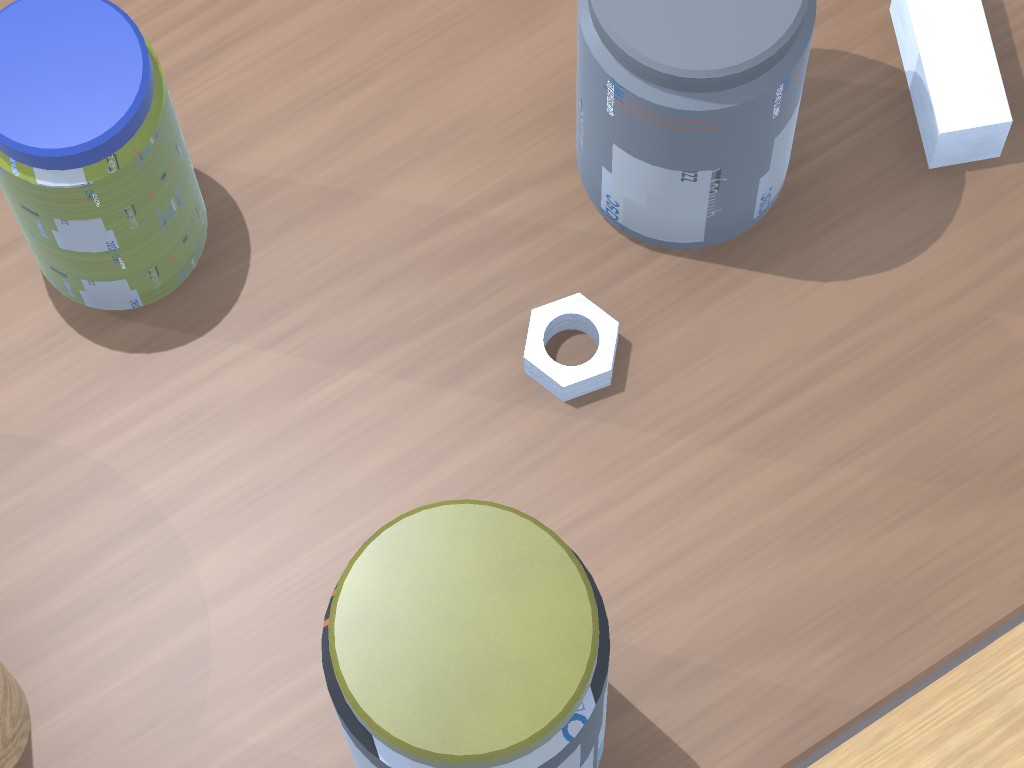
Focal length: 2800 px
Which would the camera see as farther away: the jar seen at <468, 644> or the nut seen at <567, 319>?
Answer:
the nut
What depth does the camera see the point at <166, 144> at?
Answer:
roughly 95.0 cm
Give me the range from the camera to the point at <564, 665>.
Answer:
roughly 84.2 cm
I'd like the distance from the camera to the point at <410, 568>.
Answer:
roughly 85.2 cm
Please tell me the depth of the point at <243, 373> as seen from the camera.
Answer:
roughly 103.4 cm
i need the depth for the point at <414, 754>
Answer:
roughly 83.6 cm
